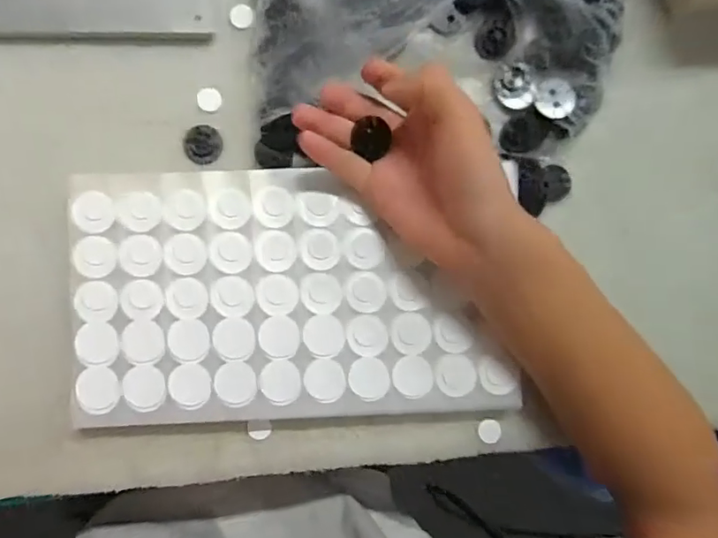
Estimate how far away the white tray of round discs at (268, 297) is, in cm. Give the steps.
Opposite edges: (70, 401), (521, 387)
Real span ≈ 30.2 cm
Span in the image = √((521 - 70)² + (401 - 387)²) = 451 px
Focal length ≈ 540 px
Depth = focal length × real span / span in the image = 540 × 30.2 / 451 = 36.2 cm
